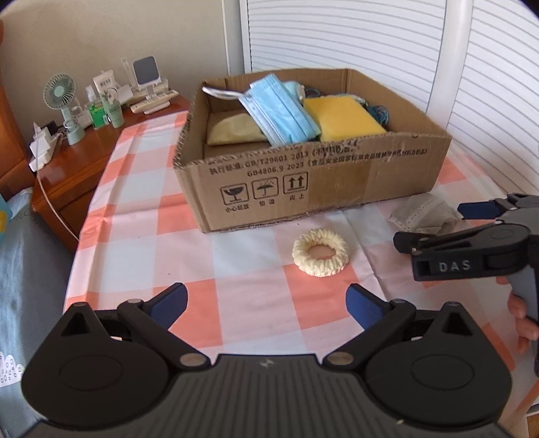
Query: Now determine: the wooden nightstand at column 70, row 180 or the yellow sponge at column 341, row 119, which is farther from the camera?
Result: wooden nightstand
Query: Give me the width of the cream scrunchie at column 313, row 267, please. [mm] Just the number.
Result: 44
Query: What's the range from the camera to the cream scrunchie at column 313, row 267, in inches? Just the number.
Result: 7.2
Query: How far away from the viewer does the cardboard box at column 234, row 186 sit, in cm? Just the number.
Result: 18.3
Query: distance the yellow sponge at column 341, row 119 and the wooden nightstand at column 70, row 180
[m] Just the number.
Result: 0.522
